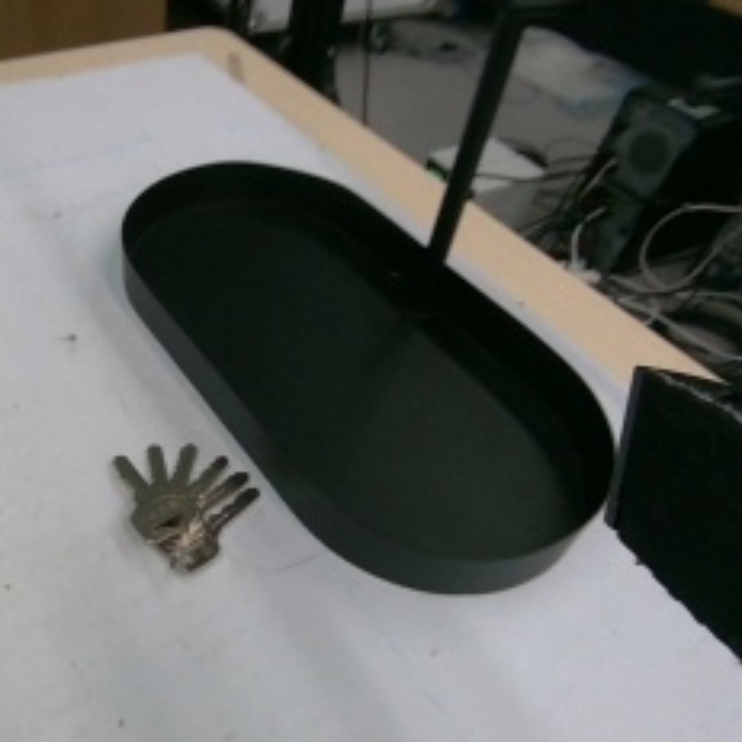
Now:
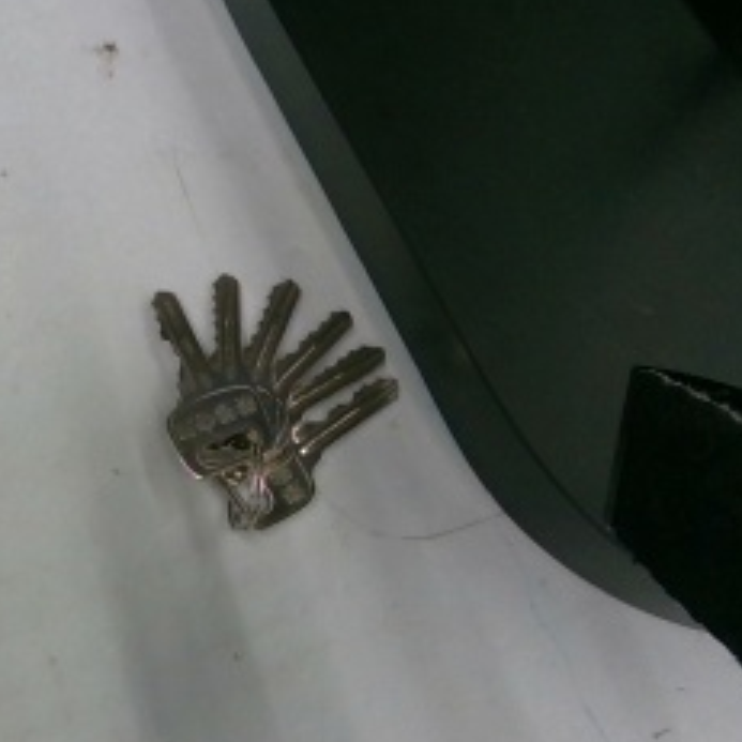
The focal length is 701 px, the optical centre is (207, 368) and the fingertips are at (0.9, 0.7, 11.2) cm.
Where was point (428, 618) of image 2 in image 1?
[295, 609]
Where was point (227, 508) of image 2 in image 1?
[170, 563]
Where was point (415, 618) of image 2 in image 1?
[288, 610]
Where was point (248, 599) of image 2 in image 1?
[189, 613]
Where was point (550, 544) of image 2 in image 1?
[360, 561]
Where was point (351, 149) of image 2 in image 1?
[214, 370]
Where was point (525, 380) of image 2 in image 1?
[329, 481]
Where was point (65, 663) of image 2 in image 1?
[83, 665]
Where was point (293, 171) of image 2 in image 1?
[185, 391]
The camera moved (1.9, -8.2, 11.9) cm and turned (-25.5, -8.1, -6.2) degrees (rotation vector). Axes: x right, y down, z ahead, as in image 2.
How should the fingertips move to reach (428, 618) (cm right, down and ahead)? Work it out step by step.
Same point in image 1: (295, 609)
Lens distortion: small
With the camera's turn undone = (295, 609) rotated by (25.5, 8.1, 6.2) degrees = (383, 303)
Parallax in y = 303 - 618 = -315 px
Pixels from centre = 303 - 368 = -65 px
Depth = (focal length × move down - pixels from centre × move ahead) / parallax = (701 × (-8.2) - (-65) × 11.9) / (-315) = (-5748.2 - (-773.5)) / (-315) = -4974.7 / (-315) = 15.8 cm
Right of the camera = (x - centre x) × depth / focal length = (428 - 207) × 15.8 / 701 = 5.0 cm
Down from the camera = (y - centre y) × depth / focal length = (618 - 368) × 15.8 / 701 = 5.6 cm
Offset = (right, down, depth) - fingertips = (5.0, 5.6, 15.8) - (0.9, 0.7, 11.2) = (4.1, 4.9, 4.6) cm
Between the fingers? no
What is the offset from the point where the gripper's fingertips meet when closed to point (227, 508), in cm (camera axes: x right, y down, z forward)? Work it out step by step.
Same point in image 1: (170, 563)
Lens distortion: small
With the camera's turn undone = (170, 563) rotated by (25.5, 8.1, 6.2) degrees = (267, 245)
Parallax in y = 245 - 508 = -263 px
Pixels from centre = 245 - 368 = -123 px
Depth = (focal length × move down - pixels from centre × move ahead) / parallax = (701 × (-8.2) - (-123) × 11.9) / (-263) = (-5748.2 - (-1463.7)) / (-263) = -4284.5 / (-263) = 16.3 cm
Right of the camera = (x - centre x) × depth / focal length = (227 - 207) × 16.3 / 701 = 0.5 cm
Down from the camera = (y - centre y) × depth / focal length = (508 - 368) × 16.3 / 701 = 3.3 cm
Offset = (right, down, depth) - fingertips = (0.5, 3.3, 16.3) - (0.9, 0.7, 11.2) = (-0.4, 2.6, 5.1) cm
Between the fingers? no
